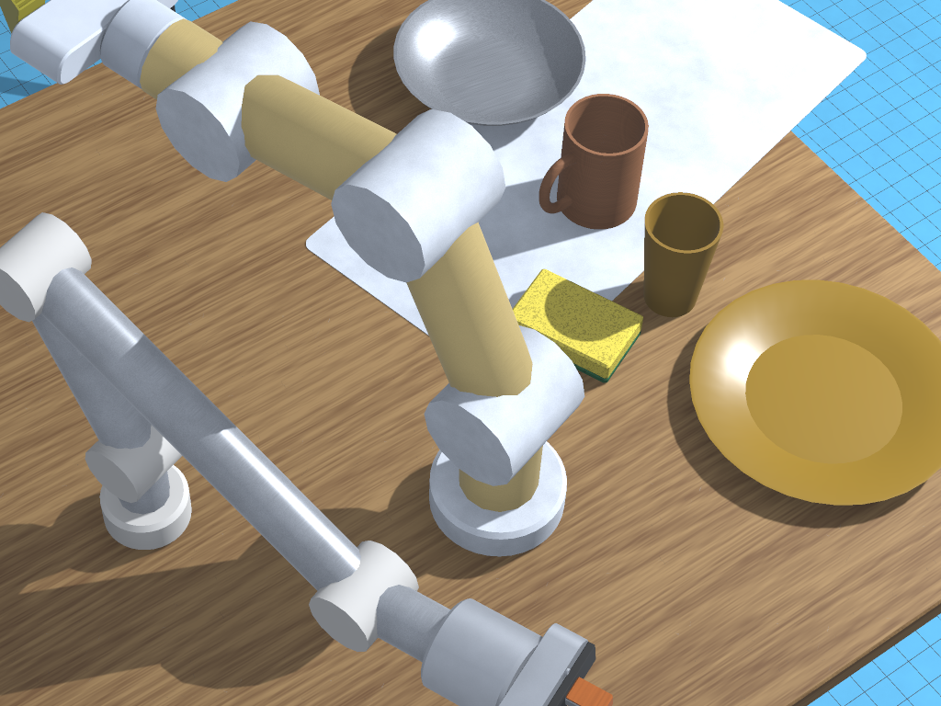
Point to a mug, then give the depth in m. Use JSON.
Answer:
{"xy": [596, 176], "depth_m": 1.788}

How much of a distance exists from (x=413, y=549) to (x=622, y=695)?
210mm

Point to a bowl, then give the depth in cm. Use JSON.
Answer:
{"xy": [490, 58], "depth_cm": 196.5}

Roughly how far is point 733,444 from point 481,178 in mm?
400

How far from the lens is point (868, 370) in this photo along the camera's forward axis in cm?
175.9

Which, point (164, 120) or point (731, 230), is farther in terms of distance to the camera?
point (731, 230)

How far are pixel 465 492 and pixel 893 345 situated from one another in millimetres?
420

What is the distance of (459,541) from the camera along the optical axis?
5.363 feet

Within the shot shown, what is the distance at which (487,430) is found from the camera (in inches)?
59.18

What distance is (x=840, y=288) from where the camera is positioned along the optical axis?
70.65 inches

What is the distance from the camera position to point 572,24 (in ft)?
6.401

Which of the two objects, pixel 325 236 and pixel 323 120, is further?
pixel 325 236

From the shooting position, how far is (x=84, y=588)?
160.9 centimetres

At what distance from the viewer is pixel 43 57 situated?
5.000ft

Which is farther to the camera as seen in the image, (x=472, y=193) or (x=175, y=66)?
(x=175, y=66)

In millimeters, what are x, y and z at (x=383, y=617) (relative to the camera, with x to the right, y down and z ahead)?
(-62, 187, 1422)

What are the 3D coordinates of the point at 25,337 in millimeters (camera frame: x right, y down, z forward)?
(-389, -13, 1753)

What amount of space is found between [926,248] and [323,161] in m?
1.661

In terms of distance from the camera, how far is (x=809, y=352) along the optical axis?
5.801ft
